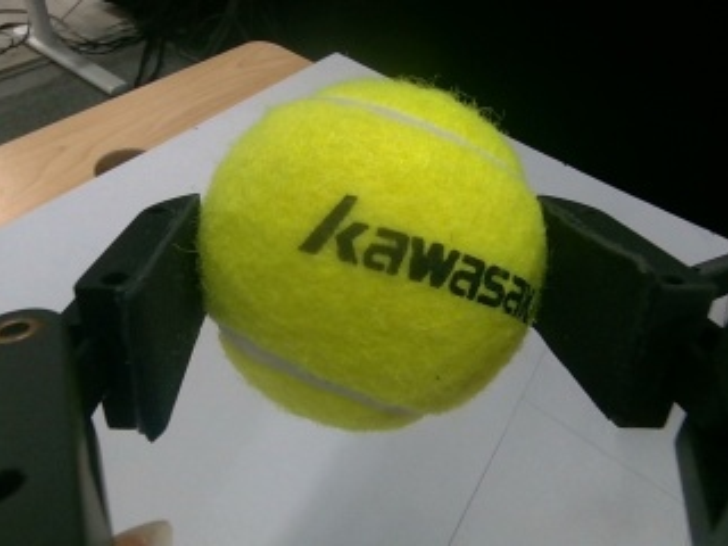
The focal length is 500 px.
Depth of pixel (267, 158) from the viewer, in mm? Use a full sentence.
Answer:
The camera is separated from pixel (267, 158) by 68 millimetres.
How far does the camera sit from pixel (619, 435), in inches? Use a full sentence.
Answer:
Seen from the camera, pixel (619, 435) lies at a depth of 10.8 inches.
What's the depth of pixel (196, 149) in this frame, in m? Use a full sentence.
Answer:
From where the picture was taken, pixel (196, 149) is about 0.366 metres away.
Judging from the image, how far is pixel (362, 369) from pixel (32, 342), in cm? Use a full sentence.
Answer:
distance from pixel (362, 369) to pixel (32, 342) is roughly 4.6 centimetres
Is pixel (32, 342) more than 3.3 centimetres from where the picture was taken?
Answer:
yes
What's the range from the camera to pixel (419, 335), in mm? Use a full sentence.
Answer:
Pixel (419, 335) is at a depth of 67 millimetres.
